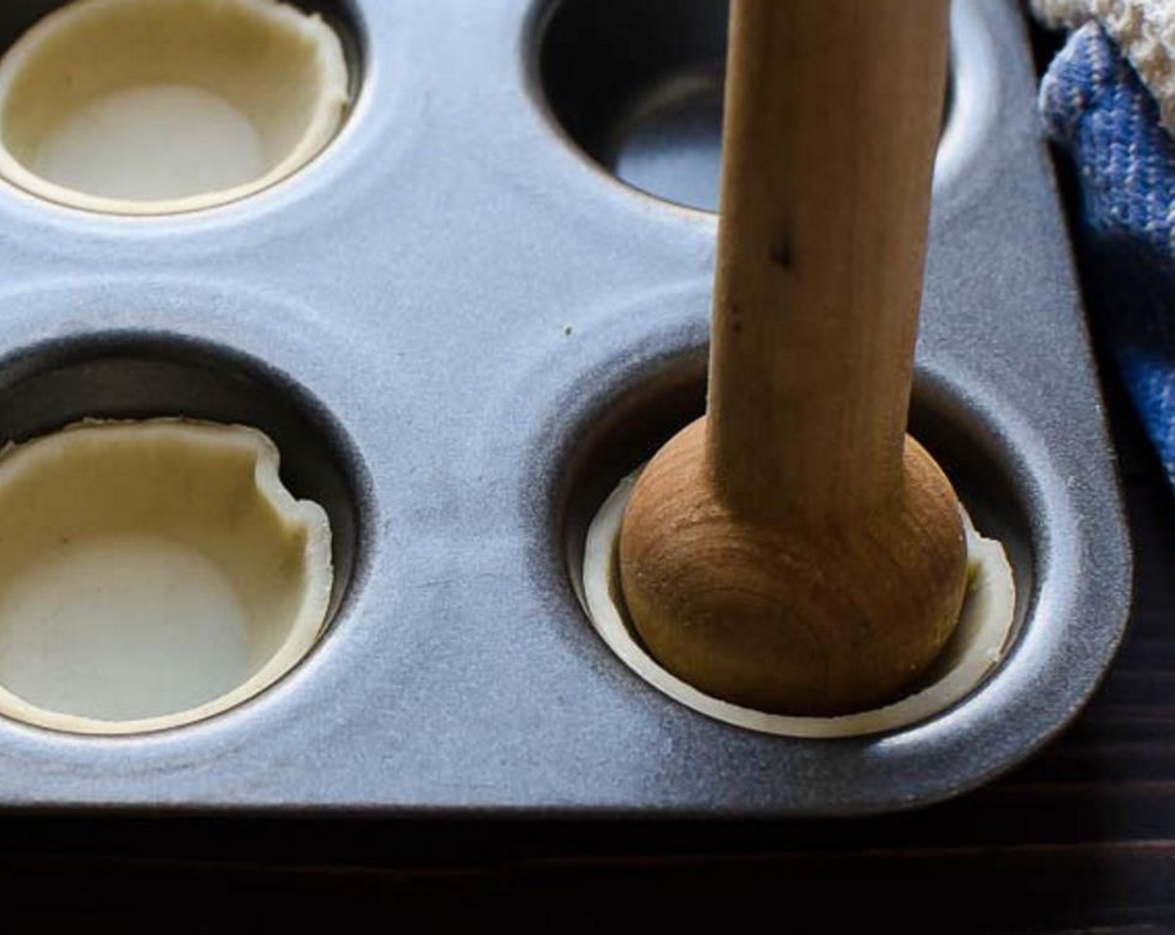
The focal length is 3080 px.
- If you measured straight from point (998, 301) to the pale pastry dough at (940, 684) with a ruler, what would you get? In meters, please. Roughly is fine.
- About 0.05 m
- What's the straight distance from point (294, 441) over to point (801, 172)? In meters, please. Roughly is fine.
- About 0.09 m
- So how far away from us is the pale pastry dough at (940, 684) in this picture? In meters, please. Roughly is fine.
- About 0.31 m
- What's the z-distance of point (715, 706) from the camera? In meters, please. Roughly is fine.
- About 0.30 m
